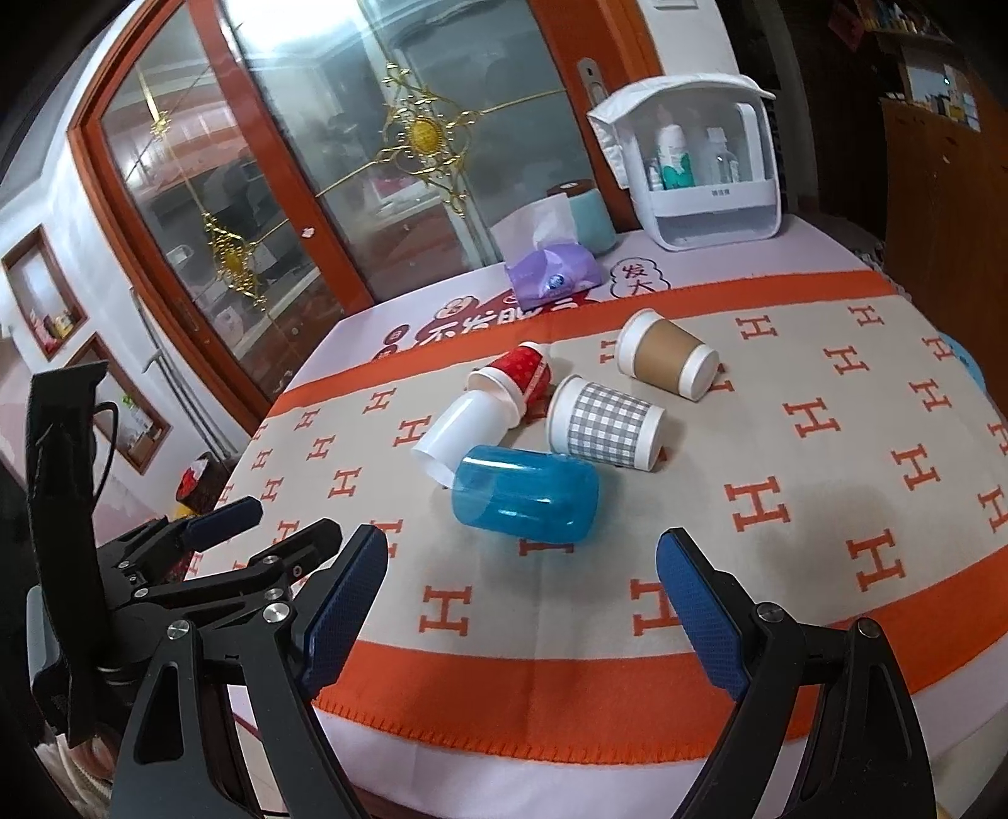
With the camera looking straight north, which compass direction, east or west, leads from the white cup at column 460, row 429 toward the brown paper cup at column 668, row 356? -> east
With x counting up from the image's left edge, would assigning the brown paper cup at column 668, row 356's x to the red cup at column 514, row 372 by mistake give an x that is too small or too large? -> too large
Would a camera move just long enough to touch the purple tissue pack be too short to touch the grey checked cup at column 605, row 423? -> no
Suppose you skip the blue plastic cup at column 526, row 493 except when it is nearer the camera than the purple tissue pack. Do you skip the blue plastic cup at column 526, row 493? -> no
